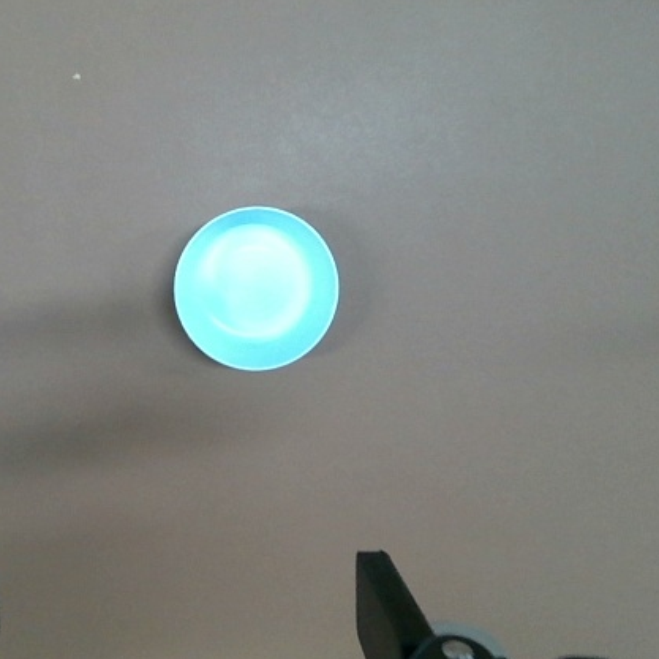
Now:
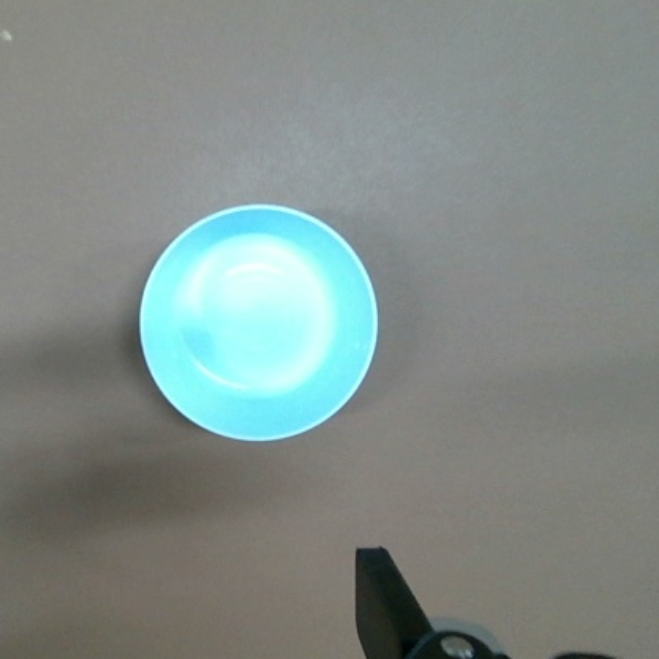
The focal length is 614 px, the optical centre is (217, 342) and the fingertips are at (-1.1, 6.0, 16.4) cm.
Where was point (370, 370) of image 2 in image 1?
[332, 324]
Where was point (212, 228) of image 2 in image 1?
[224, 222]
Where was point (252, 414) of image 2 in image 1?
[250, 353]
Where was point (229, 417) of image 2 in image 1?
[235, 355]
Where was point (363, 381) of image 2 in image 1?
[327, 332]
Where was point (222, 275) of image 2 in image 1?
[230, 254]
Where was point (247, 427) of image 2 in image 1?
[246, 362]
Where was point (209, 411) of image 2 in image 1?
[221, 350]
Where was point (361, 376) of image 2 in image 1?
[325, 328]
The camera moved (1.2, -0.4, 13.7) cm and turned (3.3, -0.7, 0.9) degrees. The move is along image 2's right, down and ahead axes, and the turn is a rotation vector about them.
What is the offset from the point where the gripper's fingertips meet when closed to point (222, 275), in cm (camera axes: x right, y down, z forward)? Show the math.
In image 1: (230, 254)
Lens distortion: small, but the shift is too small to rely on once the turn is undone
Depth by eye ≈ 34.3 cm
Right of the camera = (x - centre x) * depth / focal length = (222 - 217) * 34.3 / 614 = 0.3 cm
Down from the camera = (y - centre y) * depth / focal length = (275 - 342) * 34.3 / 614 = -3.7 cm
From the fingertips = (right, down, depth) - fingertips = (0.3, -3.7, 34.3) - (-1.1, 6.0, 16.4) = (1.4, -9.7, 17.9) cm
Between the fingers? no
